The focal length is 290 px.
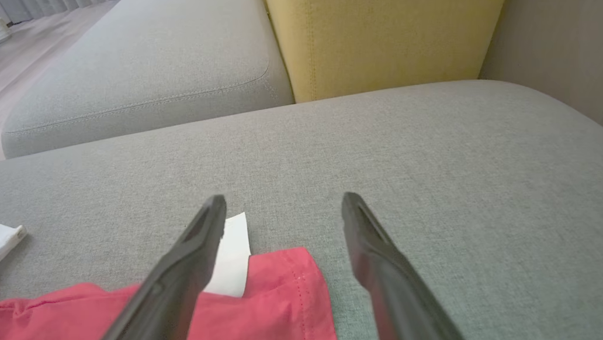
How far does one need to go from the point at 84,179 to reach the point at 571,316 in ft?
1.29

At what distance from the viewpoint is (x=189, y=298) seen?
2.80 inches

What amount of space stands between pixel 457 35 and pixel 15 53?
3000 millimetres

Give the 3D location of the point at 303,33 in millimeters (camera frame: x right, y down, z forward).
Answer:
(2, -198, 426)

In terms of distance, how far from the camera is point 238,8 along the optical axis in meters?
0.77

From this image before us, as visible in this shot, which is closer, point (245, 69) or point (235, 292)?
point (235, 292)

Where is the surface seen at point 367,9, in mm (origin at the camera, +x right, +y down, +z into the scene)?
(86, -209, 388)

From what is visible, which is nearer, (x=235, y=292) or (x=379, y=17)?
(x=235, y=292)

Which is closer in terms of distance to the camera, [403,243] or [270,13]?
[403,243]

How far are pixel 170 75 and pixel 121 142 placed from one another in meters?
0.21

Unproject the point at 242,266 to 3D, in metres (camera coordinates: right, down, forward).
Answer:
(-0.038, 0.062, 0.181)

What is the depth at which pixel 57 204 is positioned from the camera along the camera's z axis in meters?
0.25

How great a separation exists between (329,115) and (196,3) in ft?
2.33

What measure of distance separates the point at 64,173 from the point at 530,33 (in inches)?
24.29

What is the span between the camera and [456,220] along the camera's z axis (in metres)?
0.21

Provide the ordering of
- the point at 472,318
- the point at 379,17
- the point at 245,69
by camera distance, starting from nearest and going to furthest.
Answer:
the point at 472,318
the point at 379,17
the point at 245,69

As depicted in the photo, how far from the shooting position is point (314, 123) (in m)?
0.32

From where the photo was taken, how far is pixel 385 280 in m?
0.08

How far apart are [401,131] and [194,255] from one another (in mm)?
258

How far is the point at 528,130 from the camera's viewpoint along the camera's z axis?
0.941 feet

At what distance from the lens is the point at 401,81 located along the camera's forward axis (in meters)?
0.47

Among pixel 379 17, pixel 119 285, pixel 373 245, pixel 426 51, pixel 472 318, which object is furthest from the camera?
pixel 426 51

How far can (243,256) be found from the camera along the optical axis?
188mm
